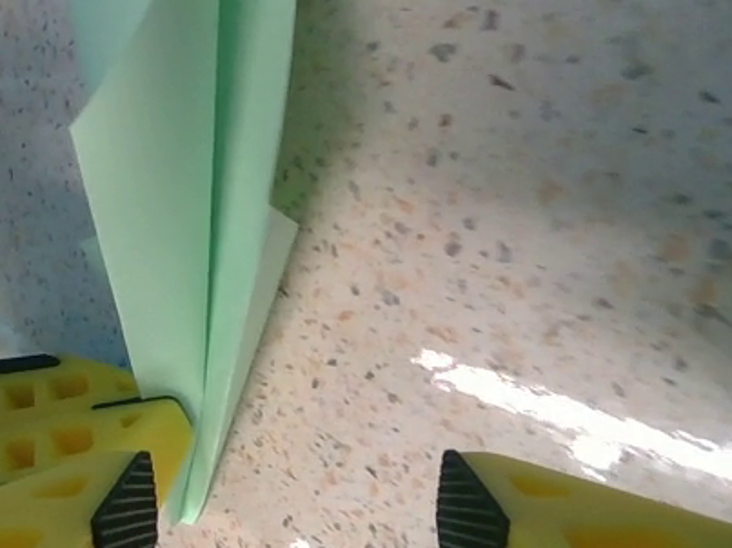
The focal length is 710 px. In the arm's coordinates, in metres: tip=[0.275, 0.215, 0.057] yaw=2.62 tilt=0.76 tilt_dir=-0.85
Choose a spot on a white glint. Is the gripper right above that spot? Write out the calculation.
White glint: pixel (603, 436)
Spot straight below the gripper: (482, 361)
Gap right in the image ≈ 0.022 m
Gap up in the image ≈ -0.007 m
Image right, in the arm's axes = (cos(yaw), sin(yaw)) = (cos(2.62), sin(2.62)) = (-0.867, 0.498)
Image up, in the arm's axes = (-sin(yaw), cos(yaw)) = (-0.498, -0.867)
Move = gap right · image right + gap up · image up = 0.022 · (-0.867, 0.498) + (-0.007) · (-0.498, -0.867) = (-0.016, 0.017) m
Target = tip + move = (0.275, 0.215) + (-0.016, 0.017) = (0.259, 0.232) m
Distance to move = √((-0.016)² + 0.017²) = 0.023 m
Lined up (within 0.02 m)? 0.023 ≥ 0.02, so no
